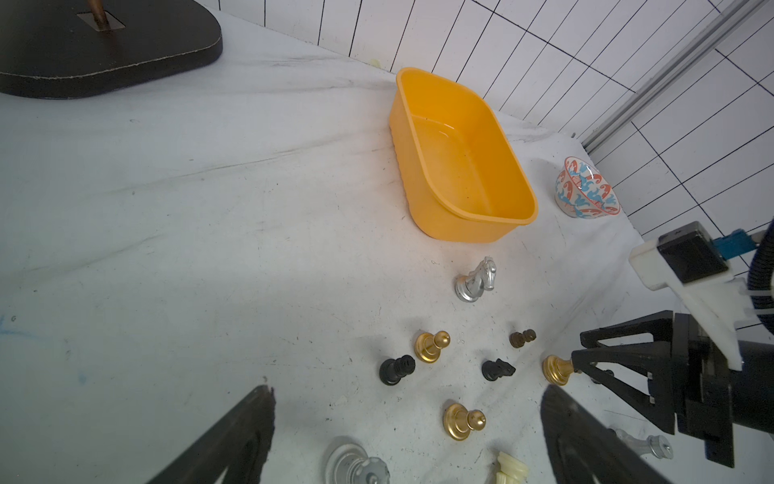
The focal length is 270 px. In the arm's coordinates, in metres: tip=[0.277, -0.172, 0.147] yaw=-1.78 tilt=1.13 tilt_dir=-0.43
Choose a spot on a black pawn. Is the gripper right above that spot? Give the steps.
Black pawn: at (393, 368)
Where the gripper would land: (320, 421)
Offset right in the image ≈ 0.045 m
Offset up in the image ≈ 0.033 m
Image right, in the arm's axes = (cos(yaw), sin(yaw)) = (cos(-1.78), sin(-1.78)) = (-0.208, -0.978)
Image up, in the arm's axes = (-sin(yaw), cos(yaw)) = (0.978, -0.208)
Move = offset right × image right + offset up × image up = 0.045 × (-0.208, -0.978) + 0.033 × (0.978, -0.208) = (0.023, -0.051) m
Target = tip + move = (0.277, -0.172) + (0.023, -0.051) = (0.300, -0.223) m
Distance to move = √(0.023² + (-0.051)²) = 0.056 m
Lined up (within 0.02 m)? 0.056 ≥ 0.02, so no
